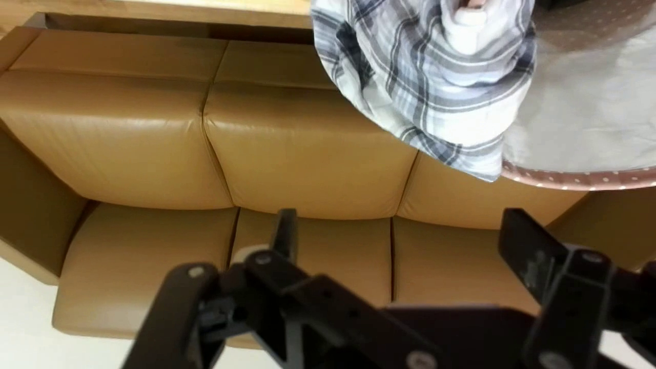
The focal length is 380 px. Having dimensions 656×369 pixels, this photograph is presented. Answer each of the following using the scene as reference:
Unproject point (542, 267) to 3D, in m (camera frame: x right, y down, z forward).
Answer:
(0.073, 0.028, 0.129)

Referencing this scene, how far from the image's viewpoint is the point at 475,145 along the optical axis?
11.87 inches

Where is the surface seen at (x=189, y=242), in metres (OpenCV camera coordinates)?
(-0.479, 0.194, 1.277)

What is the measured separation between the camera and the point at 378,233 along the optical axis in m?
1.292

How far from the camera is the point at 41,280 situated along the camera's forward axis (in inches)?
51.82

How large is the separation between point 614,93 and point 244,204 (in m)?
1.061

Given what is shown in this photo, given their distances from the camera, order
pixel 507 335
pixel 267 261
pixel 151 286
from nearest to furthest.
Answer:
pixel 507 335, pixel 267 261, pixel 151 286

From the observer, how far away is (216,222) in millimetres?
1304

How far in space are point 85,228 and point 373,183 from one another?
1.011m

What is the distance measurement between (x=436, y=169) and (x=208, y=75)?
0.658 metres

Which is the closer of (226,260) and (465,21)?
(465,21)

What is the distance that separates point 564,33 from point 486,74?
0.299 metres

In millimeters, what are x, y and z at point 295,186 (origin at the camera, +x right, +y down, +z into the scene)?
(-107, 4, 1146)

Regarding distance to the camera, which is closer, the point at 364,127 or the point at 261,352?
the point at 364,127

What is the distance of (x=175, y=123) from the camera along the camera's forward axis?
0.937m

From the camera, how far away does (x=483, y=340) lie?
0.279 feet

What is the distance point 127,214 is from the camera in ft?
4.360

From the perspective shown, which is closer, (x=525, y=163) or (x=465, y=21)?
(x=465, y=21)

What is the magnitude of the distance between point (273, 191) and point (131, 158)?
414 mm

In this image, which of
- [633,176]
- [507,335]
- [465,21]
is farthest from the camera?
[633,176]

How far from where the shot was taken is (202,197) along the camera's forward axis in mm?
1232

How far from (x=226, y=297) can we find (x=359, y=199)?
42.68 inches

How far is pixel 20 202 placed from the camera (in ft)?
3.541
